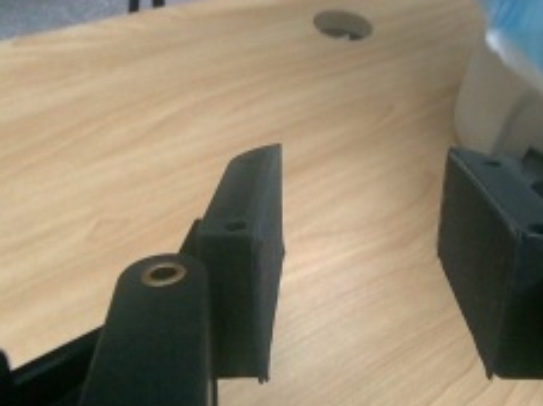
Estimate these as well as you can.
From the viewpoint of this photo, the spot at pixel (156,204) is 27.6 cm away.
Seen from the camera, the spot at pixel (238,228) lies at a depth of 8.0 cm.
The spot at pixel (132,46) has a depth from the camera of 37.0 cm.
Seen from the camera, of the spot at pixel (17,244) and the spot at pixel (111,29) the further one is the spot at pixel (111,29).
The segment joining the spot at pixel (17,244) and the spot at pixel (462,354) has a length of 21.1 cm.
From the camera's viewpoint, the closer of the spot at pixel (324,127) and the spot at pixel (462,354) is the spot at pixel (462,354).
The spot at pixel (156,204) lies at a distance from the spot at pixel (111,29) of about 17.7 cm.
